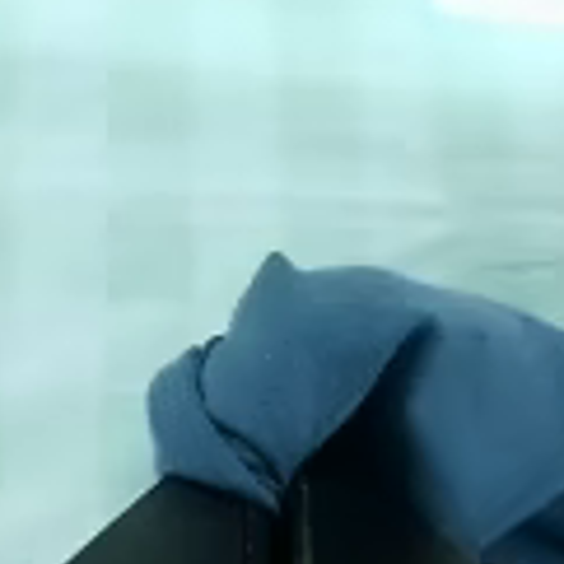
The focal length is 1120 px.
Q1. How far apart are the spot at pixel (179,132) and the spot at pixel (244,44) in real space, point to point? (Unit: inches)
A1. 2.3 inches.

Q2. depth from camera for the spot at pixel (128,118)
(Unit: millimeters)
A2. 501 millimeters.

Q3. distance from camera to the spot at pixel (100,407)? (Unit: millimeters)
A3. 450 millimeters.

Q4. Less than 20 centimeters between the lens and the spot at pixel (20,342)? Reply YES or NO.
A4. NO.

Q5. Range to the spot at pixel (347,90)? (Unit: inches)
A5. 20.9 inches.

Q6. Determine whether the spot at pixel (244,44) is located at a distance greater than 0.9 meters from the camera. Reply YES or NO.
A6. NO.

